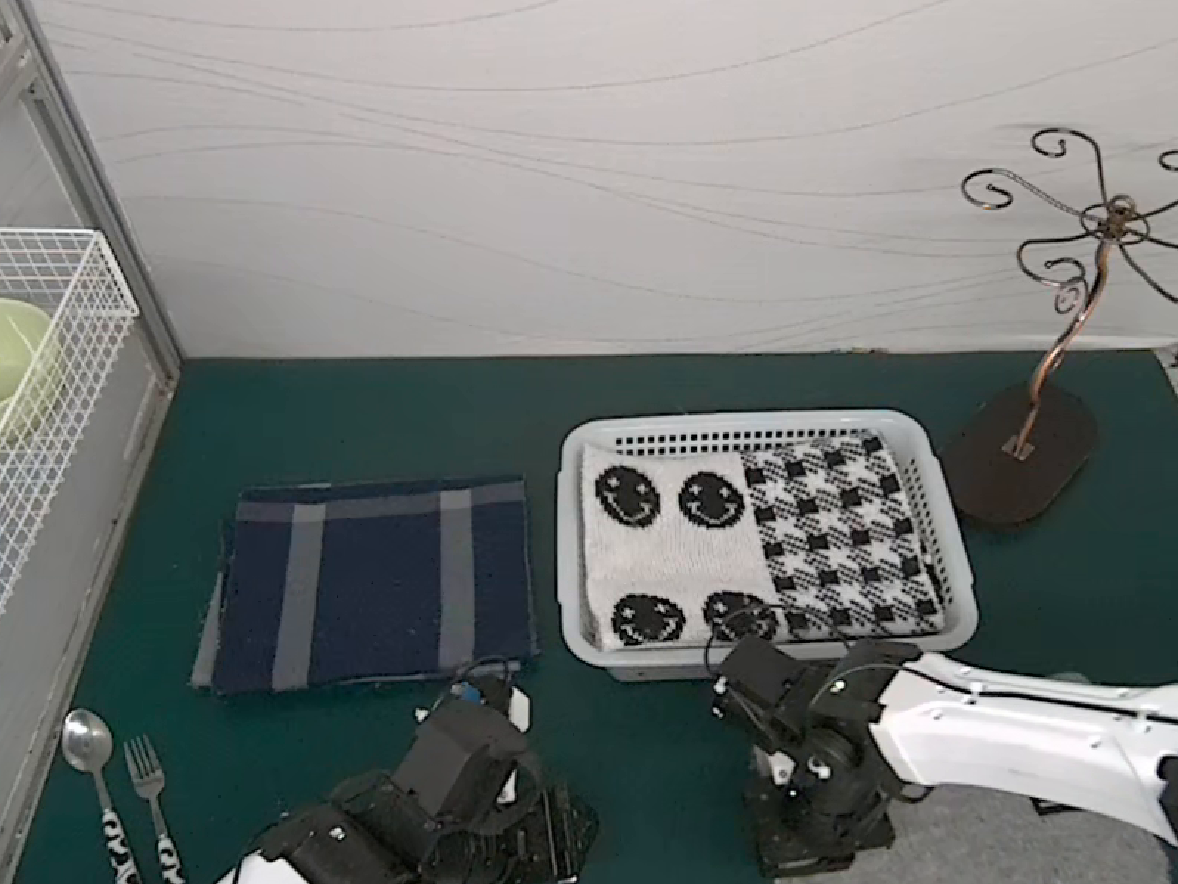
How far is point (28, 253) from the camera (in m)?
0.778
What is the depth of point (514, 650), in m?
0.972
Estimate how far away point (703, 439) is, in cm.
104.6
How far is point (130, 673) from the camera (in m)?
0.962
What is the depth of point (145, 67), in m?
0.978
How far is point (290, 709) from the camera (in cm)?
95.3
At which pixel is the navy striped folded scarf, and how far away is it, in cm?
(316, 583), 101.3 cm
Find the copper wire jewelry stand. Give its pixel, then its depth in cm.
(1019, 455), 112.4 cm
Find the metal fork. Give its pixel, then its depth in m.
(145, 771), 0.919 m
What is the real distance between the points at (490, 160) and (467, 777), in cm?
64.7
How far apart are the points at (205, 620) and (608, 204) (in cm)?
56.1
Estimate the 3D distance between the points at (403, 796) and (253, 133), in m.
0.679
